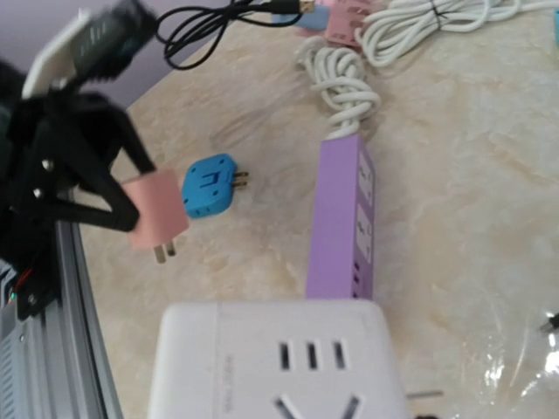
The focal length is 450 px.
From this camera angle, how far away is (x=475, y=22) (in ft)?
1.308

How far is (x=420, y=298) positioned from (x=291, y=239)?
12.4 cm

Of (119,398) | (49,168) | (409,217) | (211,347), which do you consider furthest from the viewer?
(119,398)

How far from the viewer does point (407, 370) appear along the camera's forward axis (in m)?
0.270

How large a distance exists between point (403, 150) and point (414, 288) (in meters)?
0.128

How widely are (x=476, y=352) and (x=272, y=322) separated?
0.671ft

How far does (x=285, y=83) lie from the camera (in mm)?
504

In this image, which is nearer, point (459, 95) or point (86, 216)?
point (86, 216)

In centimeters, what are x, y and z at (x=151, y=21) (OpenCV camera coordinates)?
(-7.5, -11.4, 25.2)

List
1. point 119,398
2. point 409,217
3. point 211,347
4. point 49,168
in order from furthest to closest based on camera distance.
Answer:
point 119,398 > point 409,217 > point 49,168 > point 211,347

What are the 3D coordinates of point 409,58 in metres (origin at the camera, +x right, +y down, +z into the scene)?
(0.137, -0.155, 0.431)

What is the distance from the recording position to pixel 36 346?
1.488 feet

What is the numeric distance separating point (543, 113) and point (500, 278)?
0.148 m

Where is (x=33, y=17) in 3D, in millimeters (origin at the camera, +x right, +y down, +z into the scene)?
(-352, -282, 572)

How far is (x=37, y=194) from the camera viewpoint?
254 millimetres

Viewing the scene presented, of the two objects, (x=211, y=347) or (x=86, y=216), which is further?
(x=86, y=216)

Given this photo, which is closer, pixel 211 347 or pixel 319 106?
pixel 211 347

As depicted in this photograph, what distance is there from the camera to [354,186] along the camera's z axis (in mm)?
310

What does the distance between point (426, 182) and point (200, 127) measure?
0.979 feet

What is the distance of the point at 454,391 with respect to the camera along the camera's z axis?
0.249 metres

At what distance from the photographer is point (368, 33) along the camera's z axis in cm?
43.9

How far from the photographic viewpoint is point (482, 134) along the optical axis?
33.9 cm

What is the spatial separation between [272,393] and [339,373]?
16mm
